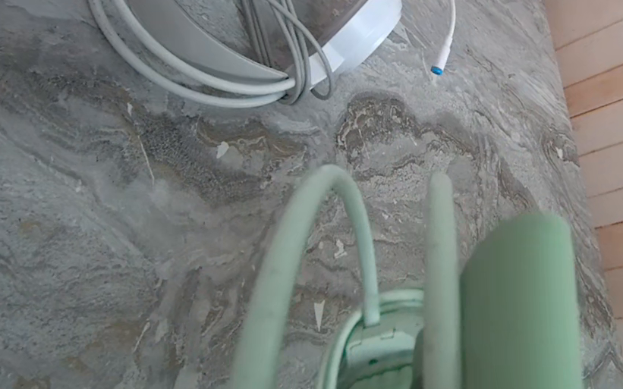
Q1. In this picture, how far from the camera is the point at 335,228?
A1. I'd say 43.0 centimeters.

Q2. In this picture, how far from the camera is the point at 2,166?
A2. I'd say 31.2 centimeters.

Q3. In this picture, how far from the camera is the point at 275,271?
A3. I'd say 10.1 centimeters.

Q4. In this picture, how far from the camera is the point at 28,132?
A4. I'd say 32.1 centimeters.

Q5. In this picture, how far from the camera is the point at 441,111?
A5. I'd say 55.3 centimeters.

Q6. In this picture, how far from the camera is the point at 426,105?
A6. I'd say 53.7 centimeters.

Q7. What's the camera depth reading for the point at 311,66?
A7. It's 36.5 centimeters away.

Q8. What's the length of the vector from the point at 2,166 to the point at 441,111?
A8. Somewhere around 38.5 centimeters.

